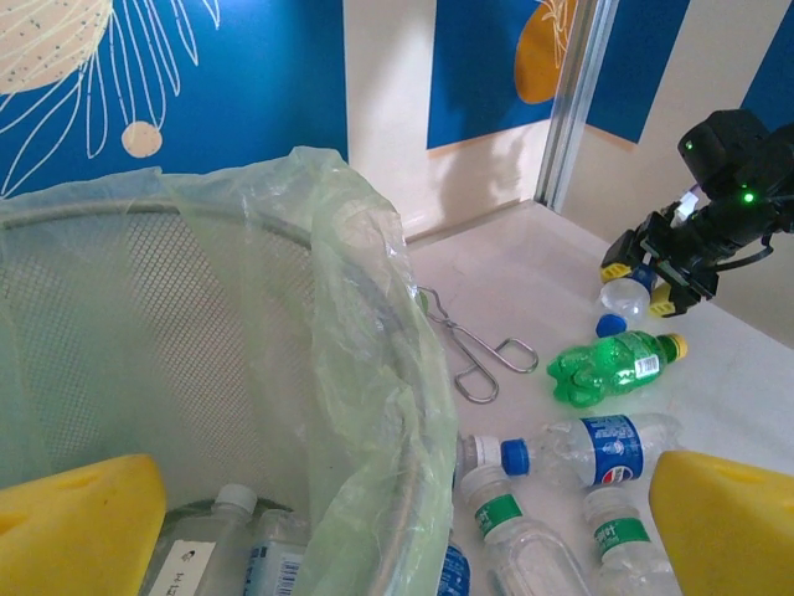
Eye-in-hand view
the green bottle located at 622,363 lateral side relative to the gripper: right
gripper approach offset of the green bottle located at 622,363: 33.8 centimetres
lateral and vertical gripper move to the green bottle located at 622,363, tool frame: right: 21.8 centimetres; down: 19.5 centimetres
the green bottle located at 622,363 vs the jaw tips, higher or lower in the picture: higher
